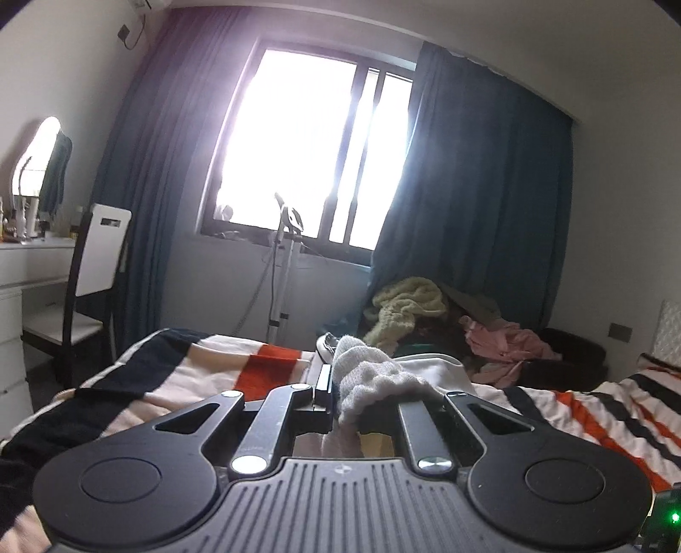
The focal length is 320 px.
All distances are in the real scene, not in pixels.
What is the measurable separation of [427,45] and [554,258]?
1.76 metres

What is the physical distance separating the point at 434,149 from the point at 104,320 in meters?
2.06

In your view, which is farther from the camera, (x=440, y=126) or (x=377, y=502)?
(x=440, y=126)

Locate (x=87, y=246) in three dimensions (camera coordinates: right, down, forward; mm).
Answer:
(-955, -188, 890)

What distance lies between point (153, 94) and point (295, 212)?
1312 mm

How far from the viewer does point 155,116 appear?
58.74 inches

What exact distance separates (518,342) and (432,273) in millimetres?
638

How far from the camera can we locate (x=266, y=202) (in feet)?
6.18

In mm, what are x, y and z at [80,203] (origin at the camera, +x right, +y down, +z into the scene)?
(-1641, -584, 1407)

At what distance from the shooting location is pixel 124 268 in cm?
152.1

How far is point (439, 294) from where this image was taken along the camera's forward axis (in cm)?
164.4

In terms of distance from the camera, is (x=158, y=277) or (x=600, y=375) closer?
(x=600, y=375)

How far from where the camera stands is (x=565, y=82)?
1584 millimetres

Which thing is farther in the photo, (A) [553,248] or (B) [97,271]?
(A) [553,248]

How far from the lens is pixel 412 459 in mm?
63

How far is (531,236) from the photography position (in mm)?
1881

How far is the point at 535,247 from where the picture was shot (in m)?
1.89

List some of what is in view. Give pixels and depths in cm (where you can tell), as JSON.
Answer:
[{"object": "white chair", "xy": [100, 255], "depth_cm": 101.0}, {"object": "bright window", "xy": [307, 149]}, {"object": "white ribbed-knit garment", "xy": [375, 383]}]
